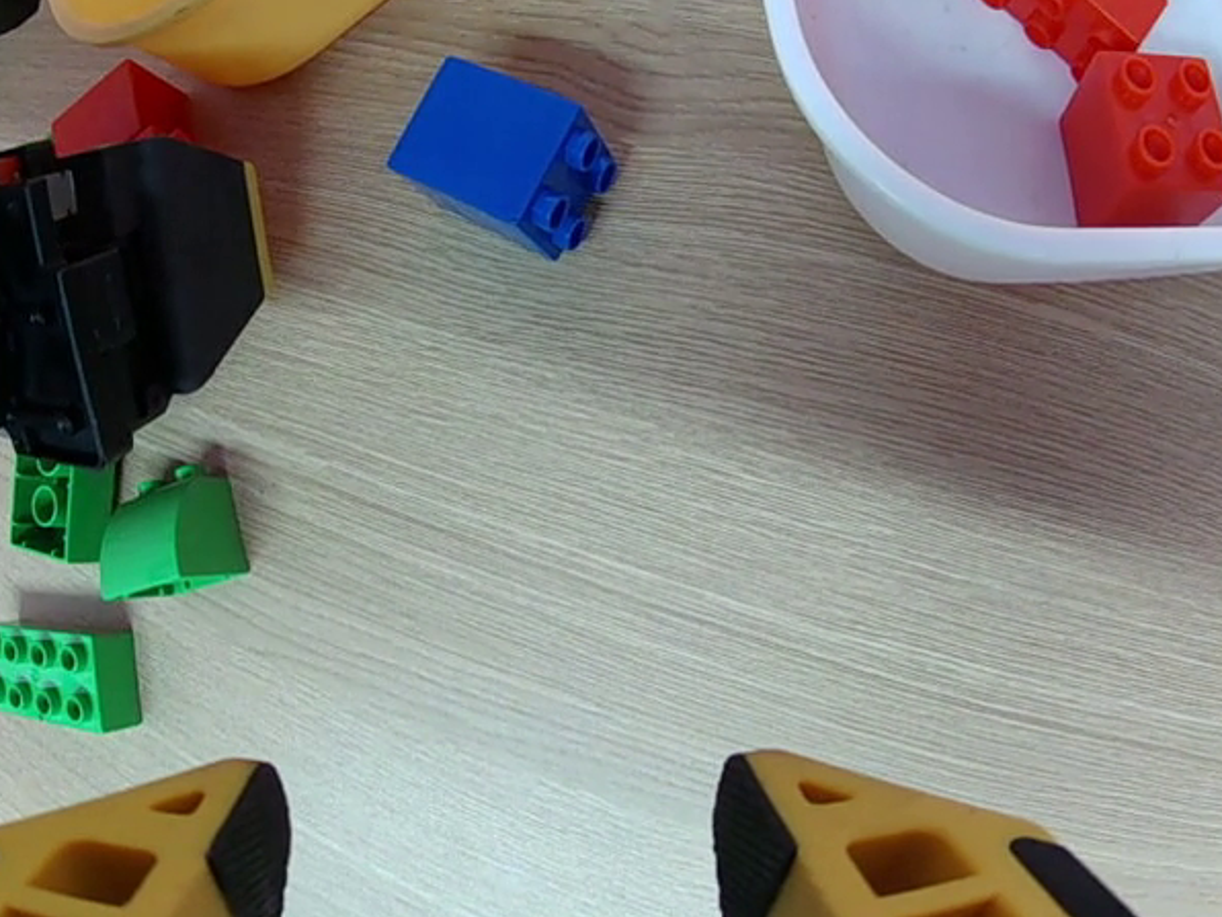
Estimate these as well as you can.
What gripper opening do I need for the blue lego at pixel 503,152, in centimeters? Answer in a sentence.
The real-world width of the blue lego at pixel 503,152 is close to 4.7 centimeters.

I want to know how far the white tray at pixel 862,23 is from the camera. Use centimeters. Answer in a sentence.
The camera sees the white tray at pixel 862,23 at a depth of 19.2 centimeters.

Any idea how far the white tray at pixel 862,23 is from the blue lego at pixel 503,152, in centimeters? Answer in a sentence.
The 3D distance between the white tray at pixel 862,23 and the blue lego at pixel 503,152 comes to 10.0 centimeters.

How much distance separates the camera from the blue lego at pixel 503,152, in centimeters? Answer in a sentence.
The estimated depth of the blue lego at pixel 503,152 from the camera is 19.1 centimeters.

